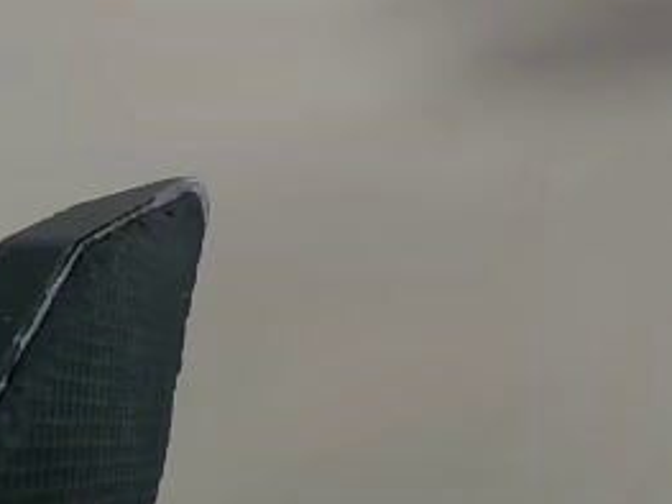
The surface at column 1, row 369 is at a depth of 2.7 inches.
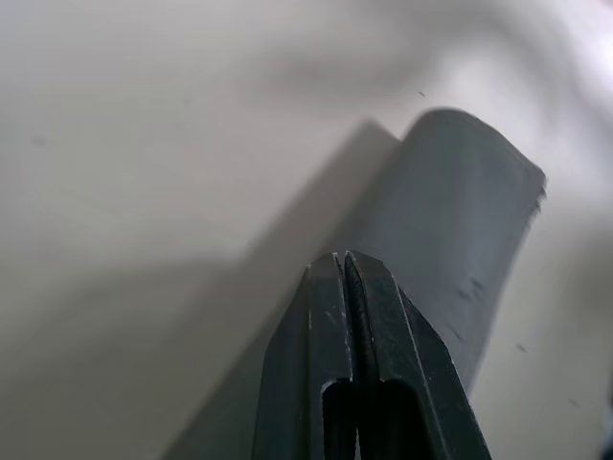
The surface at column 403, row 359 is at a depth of 2.4 inches.
